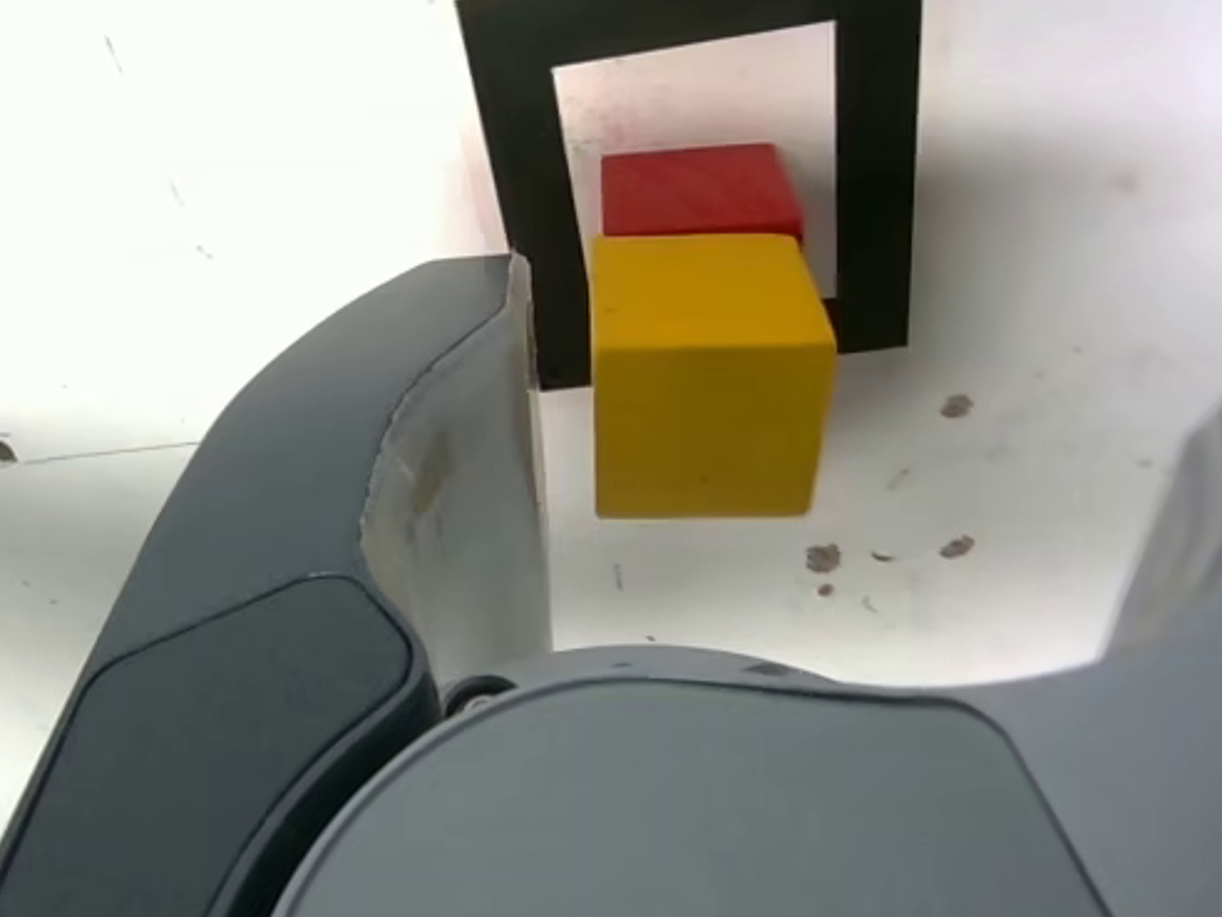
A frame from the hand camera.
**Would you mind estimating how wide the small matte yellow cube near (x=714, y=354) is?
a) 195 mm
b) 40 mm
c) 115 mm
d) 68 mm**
b

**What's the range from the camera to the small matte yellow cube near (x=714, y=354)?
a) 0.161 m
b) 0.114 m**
a

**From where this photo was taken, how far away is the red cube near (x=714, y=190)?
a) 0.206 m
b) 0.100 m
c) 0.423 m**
a

